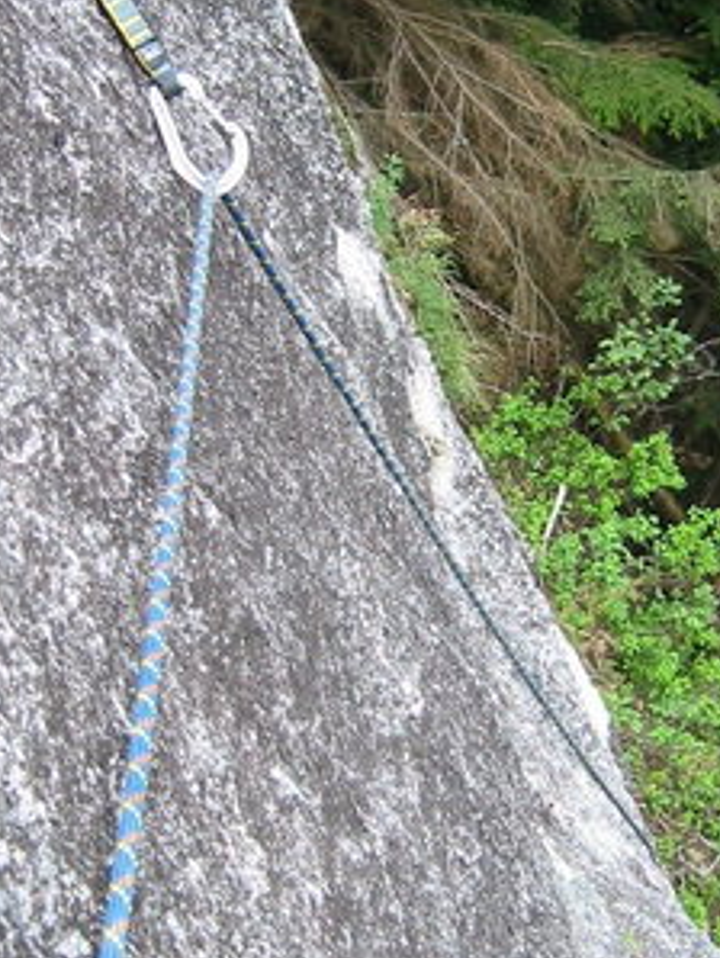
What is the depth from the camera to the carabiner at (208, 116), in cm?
344.5
